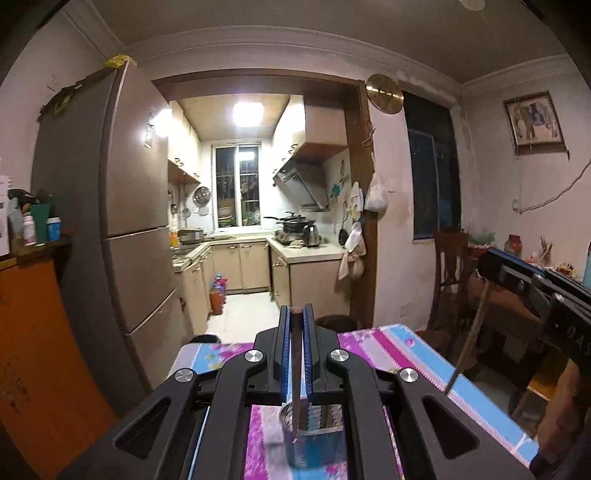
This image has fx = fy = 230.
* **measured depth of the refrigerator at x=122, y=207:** 64.0 cm
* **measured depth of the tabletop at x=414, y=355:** 55.2 cm
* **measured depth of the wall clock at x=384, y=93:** 134.0 cm
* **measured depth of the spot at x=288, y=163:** 227.4 cm
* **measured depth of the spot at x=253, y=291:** 316.9 cm
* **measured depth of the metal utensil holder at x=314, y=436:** 23.2 cm
